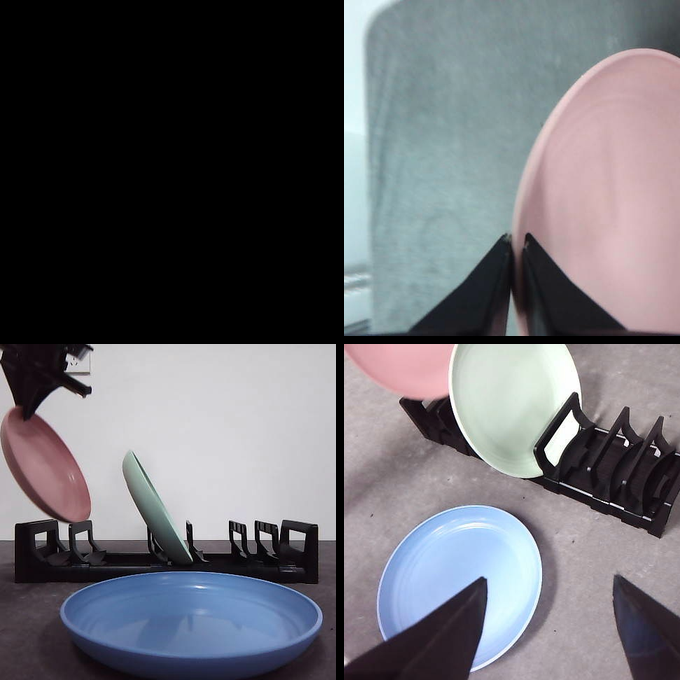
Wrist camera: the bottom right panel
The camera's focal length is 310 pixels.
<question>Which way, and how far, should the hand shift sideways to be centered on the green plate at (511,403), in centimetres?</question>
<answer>About 4.7 centimetres to the left.</answer>
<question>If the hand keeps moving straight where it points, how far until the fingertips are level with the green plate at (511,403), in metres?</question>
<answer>The green plate at (511,403): 0.323 metres.</answer>
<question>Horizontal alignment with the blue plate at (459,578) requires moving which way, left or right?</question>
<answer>Left, as far as I can tell.</answer>
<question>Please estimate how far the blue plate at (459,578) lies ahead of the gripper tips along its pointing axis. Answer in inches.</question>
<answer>The blue plate at (459,578): 9.1 inches.</answer>
